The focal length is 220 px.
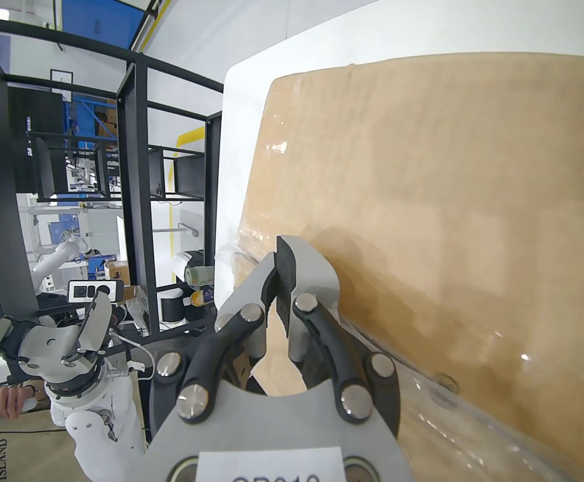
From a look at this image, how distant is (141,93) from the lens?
1.639 ft

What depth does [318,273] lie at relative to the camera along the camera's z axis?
9.2 centimetres

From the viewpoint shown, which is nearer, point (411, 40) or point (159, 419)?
point (159, 419)

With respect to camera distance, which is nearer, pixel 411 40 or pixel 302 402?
pixel 302 402

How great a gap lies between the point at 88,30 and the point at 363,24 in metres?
3.763

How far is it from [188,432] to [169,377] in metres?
0.015

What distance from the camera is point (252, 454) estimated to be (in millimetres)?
54

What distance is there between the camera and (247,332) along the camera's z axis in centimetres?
7.5

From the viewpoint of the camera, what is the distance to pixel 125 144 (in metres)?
0.709

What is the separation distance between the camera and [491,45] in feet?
0.558

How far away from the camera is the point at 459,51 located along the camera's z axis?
189mm

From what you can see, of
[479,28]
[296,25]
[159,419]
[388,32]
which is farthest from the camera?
[296,25]

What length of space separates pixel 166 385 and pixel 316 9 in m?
1.423

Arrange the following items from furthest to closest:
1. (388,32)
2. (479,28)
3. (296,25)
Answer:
(296,25) > (388,32) > (479,28)

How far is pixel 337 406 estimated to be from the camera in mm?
59

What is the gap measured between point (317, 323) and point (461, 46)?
28.6 centimetres

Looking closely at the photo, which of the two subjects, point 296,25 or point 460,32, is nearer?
point 460,32

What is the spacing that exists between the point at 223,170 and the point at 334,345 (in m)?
0.513

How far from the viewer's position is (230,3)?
4.399 feet

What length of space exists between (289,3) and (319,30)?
3.914 ft

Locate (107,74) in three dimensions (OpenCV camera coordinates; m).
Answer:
(-2.285, -2.147, 2.574)

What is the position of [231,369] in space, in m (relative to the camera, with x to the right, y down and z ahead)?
(-0.018, 0.041, 0.071)

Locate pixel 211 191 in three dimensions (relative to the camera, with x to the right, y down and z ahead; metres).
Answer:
(-0.337, -0.218, 0.958)
